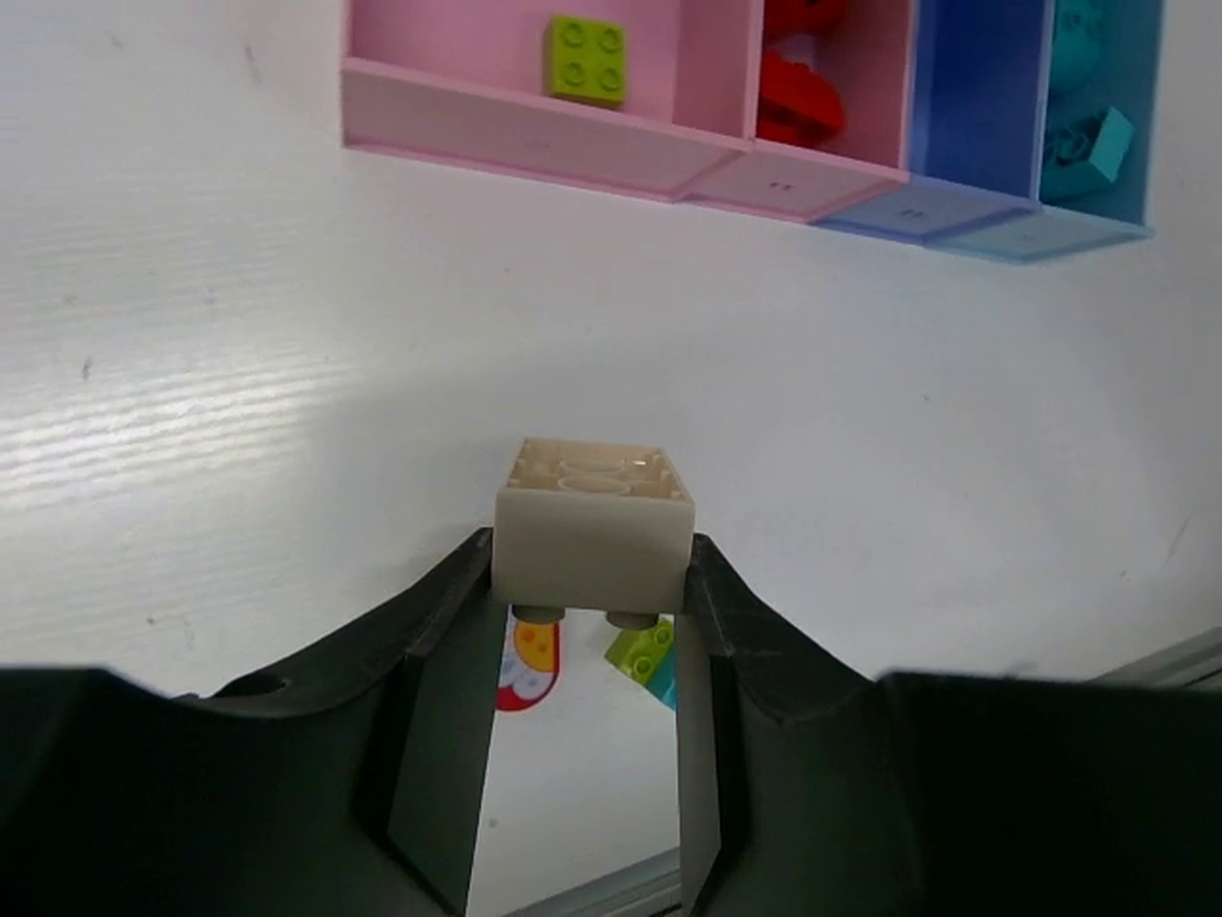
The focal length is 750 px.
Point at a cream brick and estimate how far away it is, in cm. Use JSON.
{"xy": [594, 522], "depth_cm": 12.1}
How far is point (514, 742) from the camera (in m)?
0.341
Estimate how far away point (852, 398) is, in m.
0.394
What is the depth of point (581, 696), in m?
0.351
